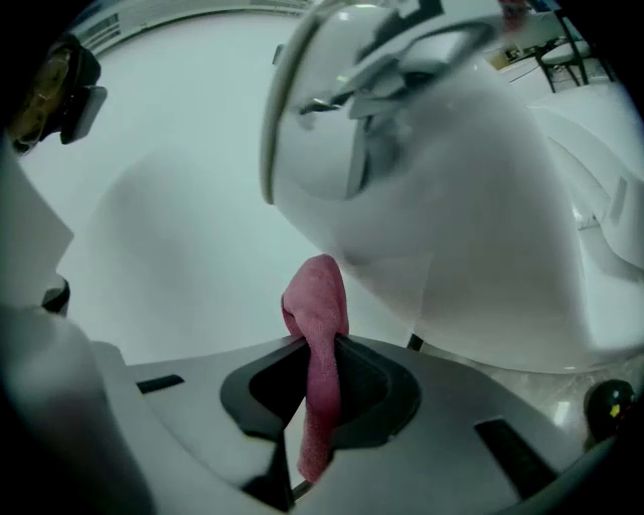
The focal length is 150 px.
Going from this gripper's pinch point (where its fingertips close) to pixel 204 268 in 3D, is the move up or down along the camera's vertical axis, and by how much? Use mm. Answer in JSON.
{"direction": "up", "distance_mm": 38}

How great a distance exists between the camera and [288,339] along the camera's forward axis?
9.1cm

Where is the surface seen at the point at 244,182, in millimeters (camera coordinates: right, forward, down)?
(-162, 265, -154)

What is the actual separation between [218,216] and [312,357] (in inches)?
10.98

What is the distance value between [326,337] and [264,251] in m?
0.22

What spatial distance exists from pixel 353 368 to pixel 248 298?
0.23m

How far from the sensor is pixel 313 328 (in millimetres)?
96

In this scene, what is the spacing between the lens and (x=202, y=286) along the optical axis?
0.716ft

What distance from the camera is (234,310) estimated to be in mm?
236

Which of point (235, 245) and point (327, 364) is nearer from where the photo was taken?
point (327, 364)

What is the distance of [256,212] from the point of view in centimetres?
27.1

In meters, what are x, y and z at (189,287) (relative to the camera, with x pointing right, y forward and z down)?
(-0.232, 0.208, 0.048)

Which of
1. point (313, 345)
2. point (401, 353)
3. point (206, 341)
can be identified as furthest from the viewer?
point (206, 341)

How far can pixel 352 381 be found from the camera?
0.07m

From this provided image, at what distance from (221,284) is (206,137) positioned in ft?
1.08

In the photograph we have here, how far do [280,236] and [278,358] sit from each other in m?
0.25

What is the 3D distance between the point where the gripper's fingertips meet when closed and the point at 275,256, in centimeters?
20.0

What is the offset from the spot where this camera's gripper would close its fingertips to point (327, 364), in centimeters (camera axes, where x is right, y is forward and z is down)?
(0.9, -2.0, 1.5)

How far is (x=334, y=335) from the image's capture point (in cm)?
9.5

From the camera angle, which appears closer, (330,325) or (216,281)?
(330,325)

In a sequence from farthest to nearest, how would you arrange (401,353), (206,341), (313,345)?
1. (206,341)
2. (313,345)
3. (401,353)

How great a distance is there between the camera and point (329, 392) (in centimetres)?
8.0

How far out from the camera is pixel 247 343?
0.773 ft

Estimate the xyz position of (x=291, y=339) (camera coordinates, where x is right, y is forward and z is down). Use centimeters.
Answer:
(-2.2, 9.1, 5.2)

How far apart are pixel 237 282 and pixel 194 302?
0.282ft

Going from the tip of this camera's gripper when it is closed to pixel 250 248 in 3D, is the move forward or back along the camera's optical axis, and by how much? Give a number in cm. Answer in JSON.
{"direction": "forward", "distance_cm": 15.4}

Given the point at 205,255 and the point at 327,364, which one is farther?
the point at 205,255
